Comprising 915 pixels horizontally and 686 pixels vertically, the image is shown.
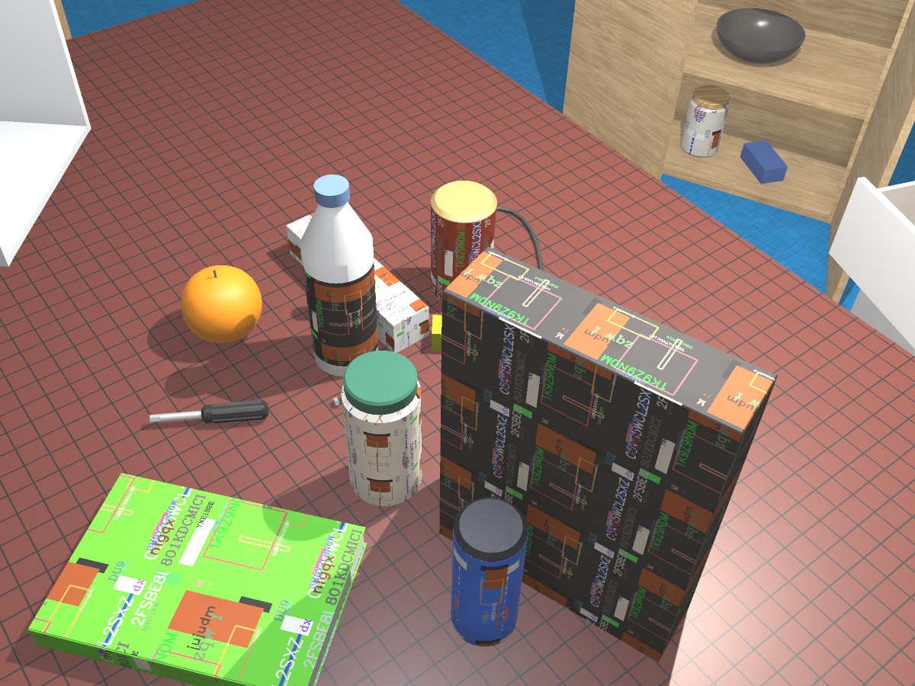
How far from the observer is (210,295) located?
93.9 cm

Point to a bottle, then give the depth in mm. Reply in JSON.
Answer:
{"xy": [338, 279], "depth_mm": 869}

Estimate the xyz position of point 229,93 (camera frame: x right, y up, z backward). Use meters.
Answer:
(-0.307, 0.337, -1.312)

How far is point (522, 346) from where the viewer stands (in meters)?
0.620

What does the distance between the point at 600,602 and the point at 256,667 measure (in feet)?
0.870

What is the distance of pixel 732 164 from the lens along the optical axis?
87.95 inches

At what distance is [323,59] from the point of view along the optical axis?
4.524 ft

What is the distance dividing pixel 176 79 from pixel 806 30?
1.408 m

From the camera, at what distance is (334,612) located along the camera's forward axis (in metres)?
0.757

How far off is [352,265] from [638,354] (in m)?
0.343

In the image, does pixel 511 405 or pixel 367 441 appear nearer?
pixel 511 405

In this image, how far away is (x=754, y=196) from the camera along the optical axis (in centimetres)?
216.1

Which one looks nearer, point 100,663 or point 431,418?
point 100,663

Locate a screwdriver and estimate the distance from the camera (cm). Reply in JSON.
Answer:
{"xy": [220, 412], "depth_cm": 90.5}

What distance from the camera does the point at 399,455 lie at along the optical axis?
0.804m

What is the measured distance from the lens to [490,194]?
0.971m

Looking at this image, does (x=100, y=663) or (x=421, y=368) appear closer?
(x=100, y=663)

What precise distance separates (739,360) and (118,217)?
79.0 centimetres

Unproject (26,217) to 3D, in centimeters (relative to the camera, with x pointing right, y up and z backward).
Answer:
(-49.0, 14.3, -110.8)
